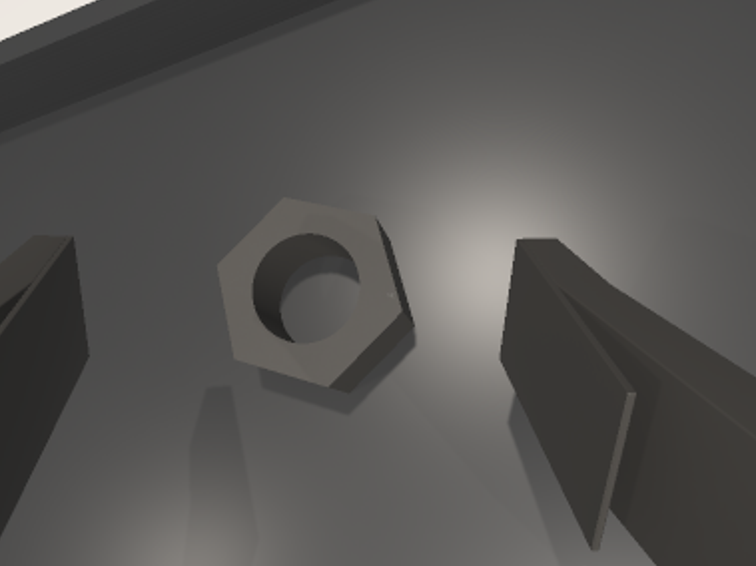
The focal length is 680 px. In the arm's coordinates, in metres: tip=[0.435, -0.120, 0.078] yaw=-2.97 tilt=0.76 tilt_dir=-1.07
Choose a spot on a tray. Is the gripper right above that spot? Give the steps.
Tray: pixel (469, 96)
Spot straight below the gripper: (344, 331)
Gap right in the image ≈ 0.029 m
Gap up in the image ≈ 0.063 m
Image right, in the arm's axes = (cos(yaw), sin(yaw)) = (cos(-2.97), sin(-2.97)) = (-0.985, -0.171)
Image up, in the arm's axes = (-sin(yaw), cos(yaw)) = (0.171, -0.985)
Move = gap right × image right + gap up × image up = 0.029 × (-0.985, -0.171) + 0.063 × (0.171, -0.985) = (-0.018, -0.067) m
New position = tip + move = (0.435, -0.120) + (-0.018, -0.067) = (0.417, -0.187) m
Length of the move = √((-0.018)² + (-0.067)²) = 0.069 m
Lined up (within 0.02 m)? 0.069 ≥ 0.02, so no
